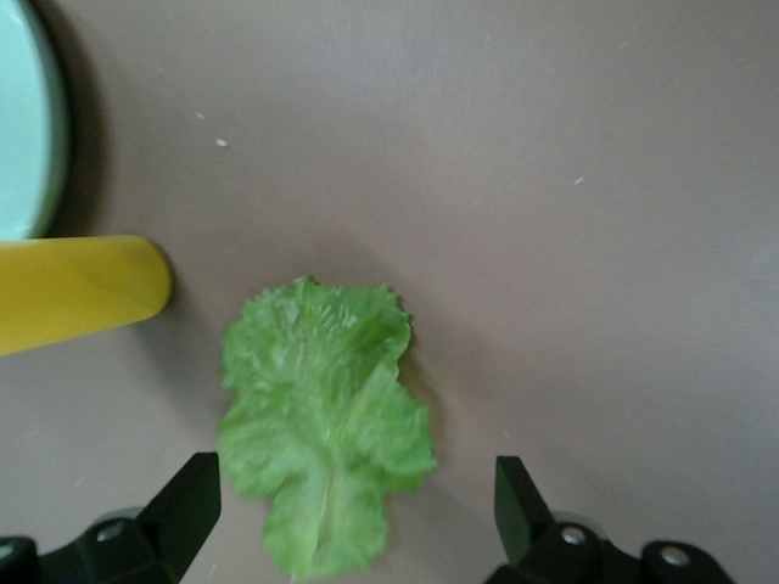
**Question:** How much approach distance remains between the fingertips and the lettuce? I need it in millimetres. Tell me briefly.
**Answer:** Something like 67 mm.

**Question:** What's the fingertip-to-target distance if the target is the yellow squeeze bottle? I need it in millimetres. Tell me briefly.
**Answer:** The gap is 142 mm.

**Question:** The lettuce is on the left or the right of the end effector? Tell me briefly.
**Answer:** I'm going with left.

